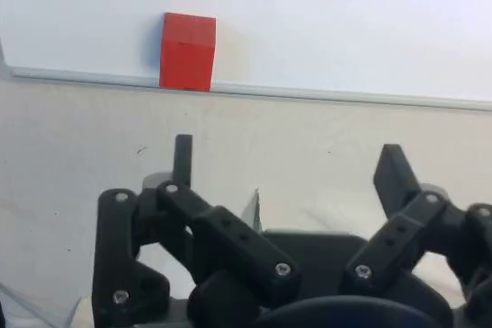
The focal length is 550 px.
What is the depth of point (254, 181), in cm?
68.6
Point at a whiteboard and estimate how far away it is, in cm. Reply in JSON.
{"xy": [335, 36], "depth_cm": 54.5}
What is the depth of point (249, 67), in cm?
56.8
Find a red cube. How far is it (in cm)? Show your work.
Pixel: (189, 50)
Opposite edges: (160, 49), (214, 54)
Apparent size = sqrt((214 - 160)^2 + (54 - 49)^2) = 54 px
True size: about 4.9 cm
Depth = focal length * true size / apparent size = 550 * 4.9 / 54 = 49.9 cm
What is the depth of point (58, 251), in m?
0.776
